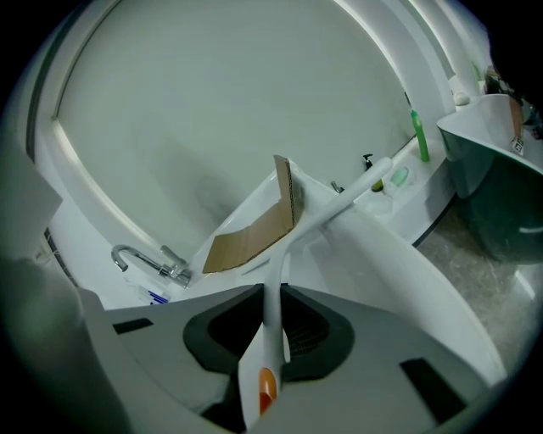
The range from the camera to point column 191, row 179 is 458 millimeters.
The camera sees point column 253, row 108 at a depth of 367 millimeters.
Point column 312, row 120 and point column 383, row 180 are 423 millimeters apart.
Between point column 162, row 194 and point column 312, row 120, the object deeper in the scene is point column 162, row 194.
Measured from the camera, point column 318, row 126 is 416 millimeters away.
Point column 383, row 180 lies at roughly 480 millimeters from the camera.
Between point column 162, row 194 and point column 253, row 108, the distance is 515 millimeters.
The estimated depth of point column 272, row 136 from the camera is 425 millimeters.
